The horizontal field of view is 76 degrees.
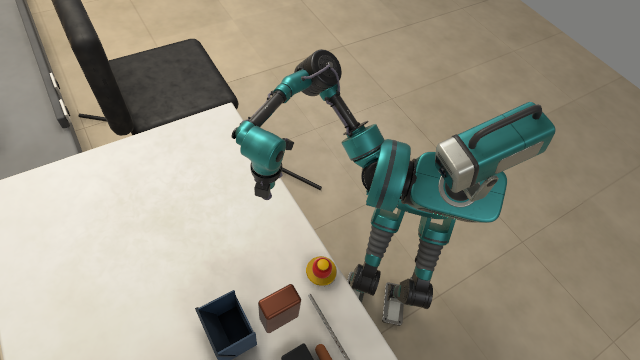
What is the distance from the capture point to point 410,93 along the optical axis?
9.220 ft

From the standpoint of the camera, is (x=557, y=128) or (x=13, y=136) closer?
(x=13, y=136)

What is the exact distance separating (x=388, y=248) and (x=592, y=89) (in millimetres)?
2134

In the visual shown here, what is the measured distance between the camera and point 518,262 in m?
2.163

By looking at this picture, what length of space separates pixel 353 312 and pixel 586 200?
1.989 m

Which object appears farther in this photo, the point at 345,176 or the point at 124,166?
the point at 345,176

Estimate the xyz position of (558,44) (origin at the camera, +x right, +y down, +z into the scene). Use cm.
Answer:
(191.5, -108.8, 330.2)

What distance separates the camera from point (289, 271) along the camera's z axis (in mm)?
1190

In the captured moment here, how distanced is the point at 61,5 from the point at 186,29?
5.413ft

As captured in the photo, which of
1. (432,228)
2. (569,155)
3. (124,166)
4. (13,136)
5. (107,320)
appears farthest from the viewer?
(569,155)

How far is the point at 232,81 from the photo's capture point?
270.8 centimetres

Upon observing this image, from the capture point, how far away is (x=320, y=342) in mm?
1088

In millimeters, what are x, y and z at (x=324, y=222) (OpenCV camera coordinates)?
(24, 226, 2184)

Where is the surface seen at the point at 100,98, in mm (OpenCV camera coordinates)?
(-794, -295, 1488)

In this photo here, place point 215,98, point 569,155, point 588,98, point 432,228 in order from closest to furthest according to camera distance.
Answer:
point 432,228 → point 215,98 → point 569,155 → point 588,98

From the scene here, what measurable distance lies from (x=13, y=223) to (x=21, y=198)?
85 millimetres

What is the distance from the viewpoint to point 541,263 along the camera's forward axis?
2173 millimetres

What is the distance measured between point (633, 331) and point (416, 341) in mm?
1099

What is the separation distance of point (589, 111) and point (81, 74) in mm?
3422

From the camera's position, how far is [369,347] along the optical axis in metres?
1.093

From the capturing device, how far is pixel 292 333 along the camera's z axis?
109.4cm

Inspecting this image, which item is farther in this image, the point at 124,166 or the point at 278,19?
the point at 278,19

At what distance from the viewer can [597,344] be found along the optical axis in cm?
195.8
